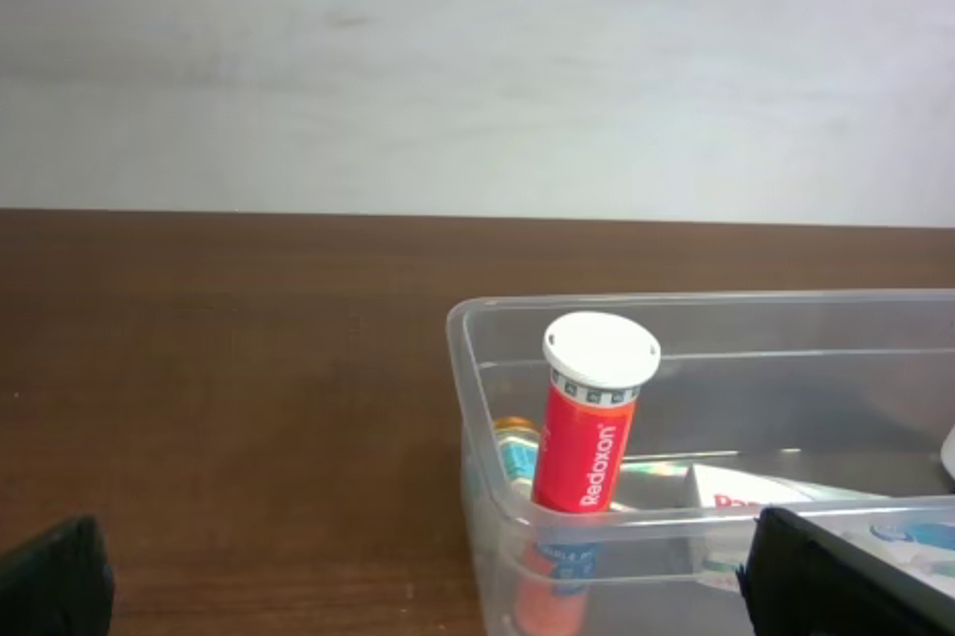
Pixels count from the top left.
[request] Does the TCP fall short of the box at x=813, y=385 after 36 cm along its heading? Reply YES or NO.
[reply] NO.
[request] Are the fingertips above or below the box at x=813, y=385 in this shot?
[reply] The fingertips appear below the box at x=813, y=385 in the shot.
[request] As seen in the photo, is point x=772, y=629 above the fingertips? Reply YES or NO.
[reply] NO.
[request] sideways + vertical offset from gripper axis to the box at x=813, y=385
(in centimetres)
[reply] Aligning the claw with the box at x=813, y=385 in the end effector's frame takes 19 cm to the right and 11 cm down.
